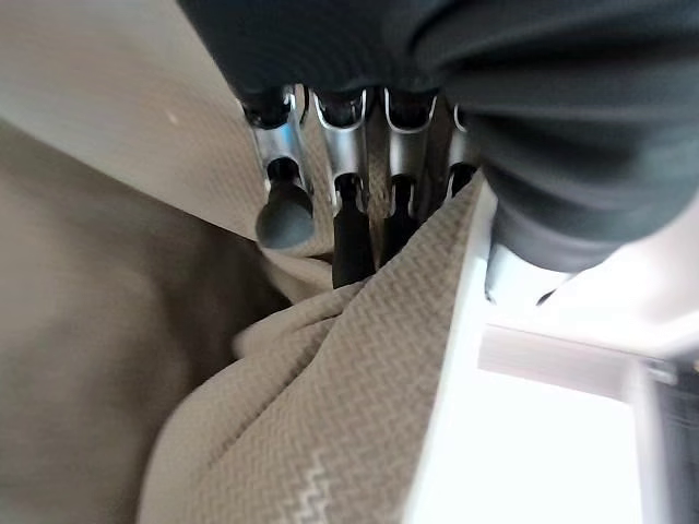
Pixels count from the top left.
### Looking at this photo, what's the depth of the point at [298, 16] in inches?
2.1 in

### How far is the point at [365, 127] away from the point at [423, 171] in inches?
0.9 in

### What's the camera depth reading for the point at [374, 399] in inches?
2.8 in

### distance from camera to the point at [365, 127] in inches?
4.2 in

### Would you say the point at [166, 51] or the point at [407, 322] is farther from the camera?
The point at [166, 51]

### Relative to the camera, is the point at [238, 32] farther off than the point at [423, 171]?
No

